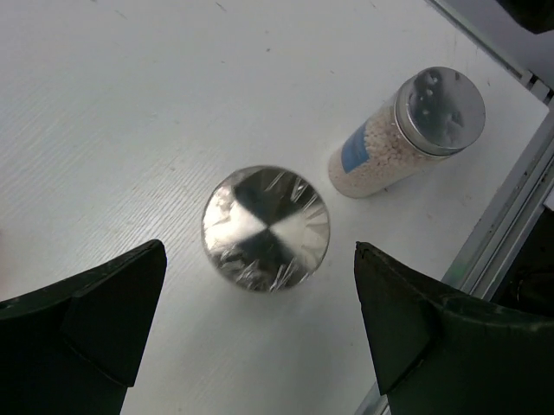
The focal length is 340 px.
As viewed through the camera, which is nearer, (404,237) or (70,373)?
(70,373)

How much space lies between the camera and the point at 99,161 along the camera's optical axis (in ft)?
1.03

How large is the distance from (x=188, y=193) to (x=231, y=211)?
0.16 metres

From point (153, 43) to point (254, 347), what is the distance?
31.5 centimetres

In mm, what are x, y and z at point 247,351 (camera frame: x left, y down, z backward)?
(21, 129, -310)

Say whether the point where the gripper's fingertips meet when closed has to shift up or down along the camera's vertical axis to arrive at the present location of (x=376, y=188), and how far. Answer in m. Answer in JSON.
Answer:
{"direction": "up", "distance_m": 0.036}

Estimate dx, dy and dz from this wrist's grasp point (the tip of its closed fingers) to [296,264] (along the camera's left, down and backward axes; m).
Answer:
(-0.019, 0.011, -0.024)

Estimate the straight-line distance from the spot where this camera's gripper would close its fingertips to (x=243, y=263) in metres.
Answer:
0.02

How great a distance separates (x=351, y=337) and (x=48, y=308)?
0.30 m

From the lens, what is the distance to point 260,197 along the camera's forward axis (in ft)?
0.58

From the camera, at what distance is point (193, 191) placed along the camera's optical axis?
0.33 meters

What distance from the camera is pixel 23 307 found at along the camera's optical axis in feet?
0.24

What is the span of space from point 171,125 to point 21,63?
150 millimetres

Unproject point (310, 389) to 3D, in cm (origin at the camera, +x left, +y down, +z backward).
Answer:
(-3.7, 16.6, -31.4)

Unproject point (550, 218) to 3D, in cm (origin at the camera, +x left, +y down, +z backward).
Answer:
(-32.0, 0.9, -38.4)

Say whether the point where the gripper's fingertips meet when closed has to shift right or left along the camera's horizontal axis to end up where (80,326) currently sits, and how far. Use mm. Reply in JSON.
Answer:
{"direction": "left", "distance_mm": 42}

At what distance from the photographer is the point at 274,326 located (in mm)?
318

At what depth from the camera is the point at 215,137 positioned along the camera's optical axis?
337 millimetres

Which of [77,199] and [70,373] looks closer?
[70,373]

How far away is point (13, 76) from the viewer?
1.029 feet

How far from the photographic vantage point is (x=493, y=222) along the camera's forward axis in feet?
1.24

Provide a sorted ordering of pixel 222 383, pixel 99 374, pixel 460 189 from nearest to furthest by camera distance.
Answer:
pixel 99 374 < pixel 222 383 < pixel 460 189

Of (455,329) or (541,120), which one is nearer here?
(455,329)

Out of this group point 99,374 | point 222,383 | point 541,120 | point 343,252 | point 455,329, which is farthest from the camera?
point 541,120

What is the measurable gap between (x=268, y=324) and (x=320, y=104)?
0.758 ft

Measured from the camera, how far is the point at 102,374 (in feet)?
0.31

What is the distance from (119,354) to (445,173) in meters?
0.37
